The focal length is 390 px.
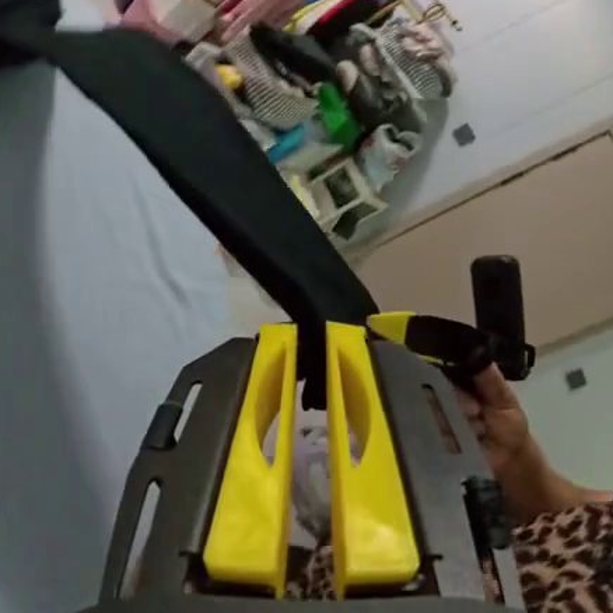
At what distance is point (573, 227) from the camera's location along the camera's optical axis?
253.2 centimetres

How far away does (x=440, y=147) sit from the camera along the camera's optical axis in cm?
290.9

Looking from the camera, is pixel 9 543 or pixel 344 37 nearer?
pixel 9 543

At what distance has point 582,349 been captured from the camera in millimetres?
2564

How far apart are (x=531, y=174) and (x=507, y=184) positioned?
0.665 ft

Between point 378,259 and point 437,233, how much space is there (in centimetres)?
52.7

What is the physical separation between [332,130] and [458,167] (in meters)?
1.102

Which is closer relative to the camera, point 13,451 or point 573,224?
point 13,451

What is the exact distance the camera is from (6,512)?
0.352 meters

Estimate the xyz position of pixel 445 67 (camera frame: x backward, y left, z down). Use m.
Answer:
(-2.368, -0.945, -1.657)

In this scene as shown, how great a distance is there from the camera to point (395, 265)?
3.170 m

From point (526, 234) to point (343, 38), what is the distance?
193.6 centimetres

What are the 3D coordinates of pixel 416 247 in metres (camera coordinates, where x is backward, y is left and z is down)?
(-3.081, -0.874, -0.483)

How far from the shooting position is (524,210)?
2.689 m

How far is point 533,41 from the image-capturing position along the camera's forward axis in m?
2.418

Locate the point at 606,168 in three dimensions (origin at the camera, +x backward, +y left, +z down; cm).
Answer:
(-235.5, -222.2, -107.0)

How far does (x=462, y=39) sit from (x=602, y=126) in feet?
4.231

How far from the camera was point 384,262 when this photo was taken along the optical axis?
3.208m

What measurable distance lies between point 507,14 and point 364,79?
1503 mm

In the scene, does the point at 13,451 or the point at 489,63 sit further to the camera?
the point at 489,63

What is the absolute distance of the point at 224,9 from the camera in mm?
2695
